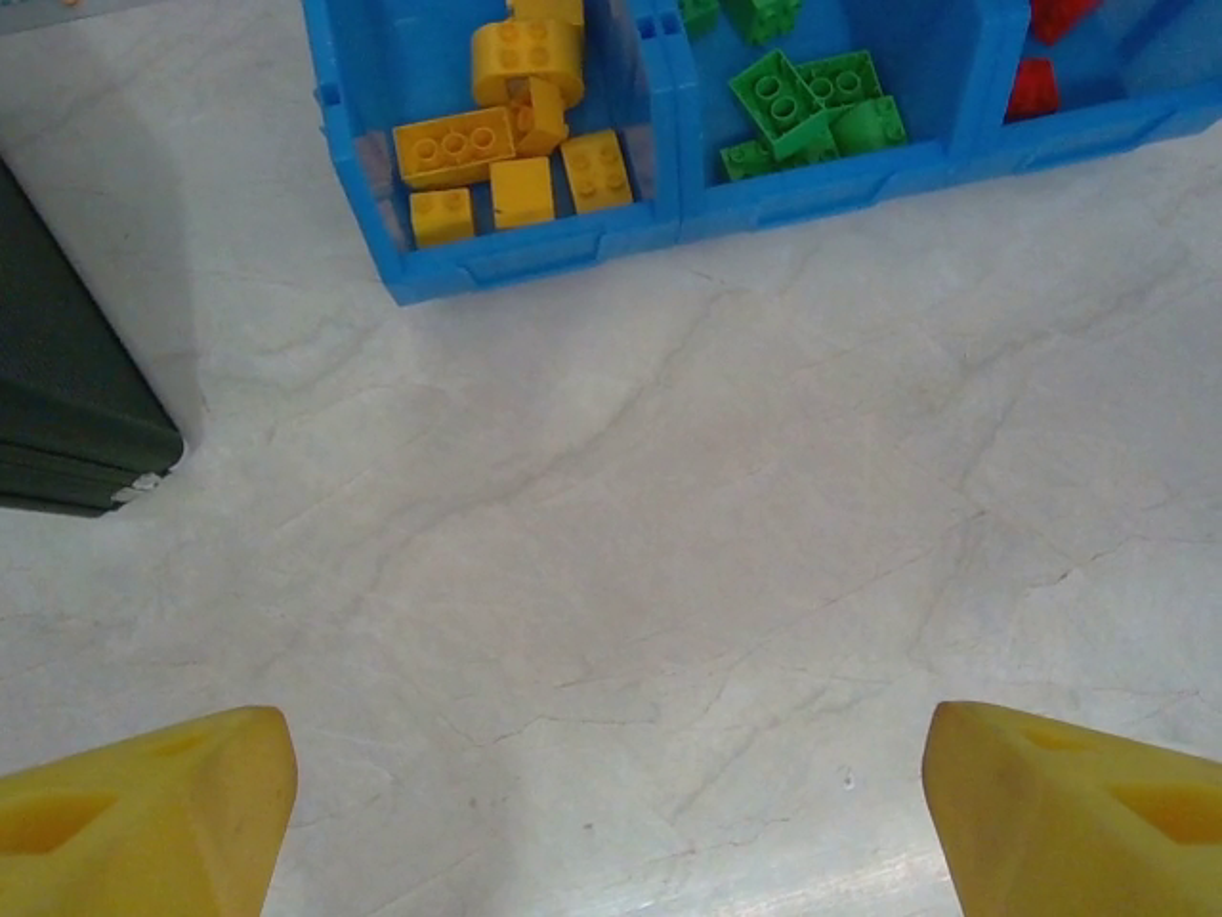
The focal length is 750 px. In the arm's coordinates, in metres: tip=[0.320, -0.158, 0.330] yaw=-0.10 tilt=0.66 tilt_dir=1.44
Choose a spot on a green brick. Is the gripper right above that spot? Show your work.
Green brick: pixel (783, 106)
Where the gripper would land: (591, 645)
Offset right in the image ≈ 0.105 m
Offset up in the image ≈ 0.279 m
Image right, in the arm's axes = (cos(yaw), sin(yaw)) = (cos(-0.10), sin(-0.10)) = (0.995, -0.100)
Image up, in the arm's axes = (-sin(yaw), cos(yaw)) = (0.100, 0.995)
Move = offset right · image right + offset up · image up = 0.105 · (0.995, -0.100) + 0.279 · (0.100, 0.995) = (0.132, 0.267) m
Goal = tip + move = (0.320, -0.158) + (0.132, 0.267) = (0.452, 0.109) m
Distance to move = √(0.132² + 0.267²) = 0.298 m
Lined up (within 0.02 m)? 0.298 ≥ 0.02, so no
